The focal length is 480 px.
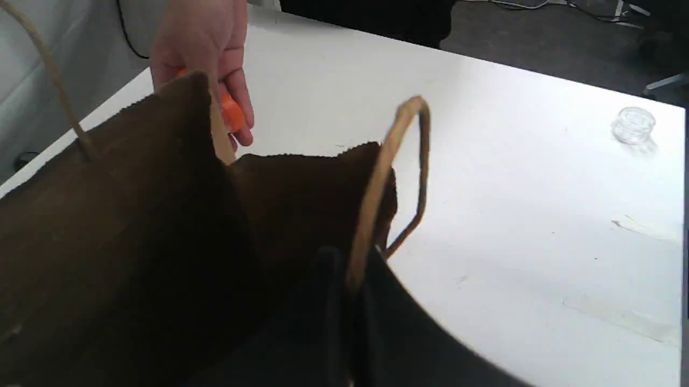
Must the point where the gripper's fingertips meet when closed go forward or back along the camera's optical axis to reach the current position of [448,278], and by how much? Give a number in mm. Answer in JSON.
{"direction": "forward", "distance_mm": 349}

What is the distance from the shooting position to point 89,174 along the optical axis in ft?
0.753

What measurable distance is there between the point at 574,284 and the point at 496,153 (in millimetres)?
180

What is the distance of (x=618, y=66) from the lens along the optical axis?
2.020 meters

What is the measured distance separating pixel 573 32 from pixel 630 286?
205.9 cm

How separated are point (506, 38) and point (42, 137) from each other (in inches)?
73.16

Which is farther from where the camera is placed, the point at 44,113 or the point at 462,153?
the point at 44,113

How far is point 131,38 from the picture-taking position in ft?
4.557

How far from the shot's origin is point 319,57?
740 mm

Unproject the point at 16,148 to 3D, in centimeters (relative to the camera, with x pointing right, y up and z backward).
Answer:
(-78.2, 4.0, -118.6)

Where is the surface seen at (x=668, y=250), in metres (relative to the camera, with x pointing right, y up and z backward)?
(0.327, -0.085, -0.485)

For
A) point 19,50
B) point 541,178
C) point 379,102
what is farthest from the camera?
point 19,50

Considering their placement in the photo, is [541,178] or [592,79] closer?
[541,178]

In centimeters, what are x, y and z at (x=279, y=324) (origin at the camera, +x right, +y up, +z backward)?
(-1.0, -2.6, -7.9)

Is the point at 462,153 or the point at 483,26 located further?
the point at 483,26

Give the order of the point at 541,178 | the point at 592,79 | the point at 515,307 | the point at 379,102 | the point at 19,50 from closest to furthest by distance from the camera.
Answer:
the point at 515,307
the point at 541,178
the point at 379,102
the point at 19,50
the point at 592,79

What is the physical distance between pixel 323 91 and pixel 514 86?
264 mm

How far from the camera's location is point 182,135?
0.260 m

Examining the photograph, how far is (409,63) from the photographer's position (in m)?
0.722

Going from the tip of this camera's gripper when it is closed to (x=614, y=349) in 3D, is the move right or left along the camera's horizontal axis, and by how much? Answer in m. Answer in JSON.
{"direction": "right", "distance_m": 0.235}

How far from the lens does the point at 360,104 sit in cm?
66.0

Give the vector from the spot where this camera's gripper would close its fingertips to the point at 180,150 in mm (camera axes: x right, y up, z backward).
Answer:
(-87, 38, -141)

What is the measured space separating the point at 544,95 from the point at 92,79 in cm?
116.6

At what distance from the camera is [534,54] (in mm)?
2107

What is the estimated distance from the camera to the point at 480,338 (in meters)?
0.429

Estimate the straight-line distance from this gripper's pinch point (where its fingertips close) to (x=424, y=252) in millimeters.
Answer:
385

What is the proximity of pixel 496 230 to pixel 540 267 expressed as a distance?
2.19 inches
